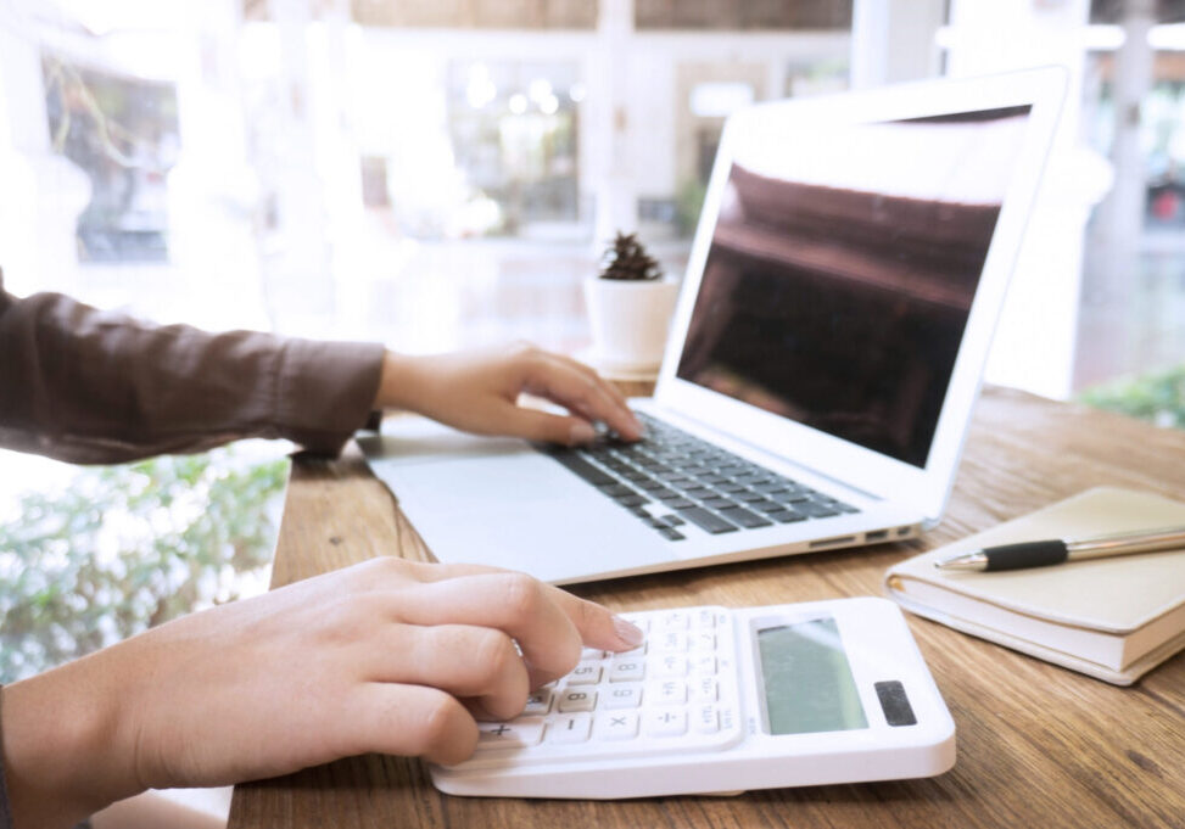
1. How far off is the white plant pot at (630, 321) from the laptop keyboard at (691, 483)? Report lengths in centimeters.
32.8 centimeters.
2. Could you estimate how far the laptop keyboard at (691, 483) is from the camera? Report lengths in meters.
0.628 meters.
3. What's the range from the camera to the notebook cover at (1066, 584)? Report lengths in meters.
0.489 meters.
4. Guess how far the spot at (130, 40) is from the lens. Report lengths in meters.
1.269 meters.
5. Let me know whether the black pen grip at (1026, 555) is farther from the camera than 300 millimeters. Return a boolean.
True
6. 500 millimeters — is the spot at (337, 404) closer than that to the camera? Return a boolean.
False
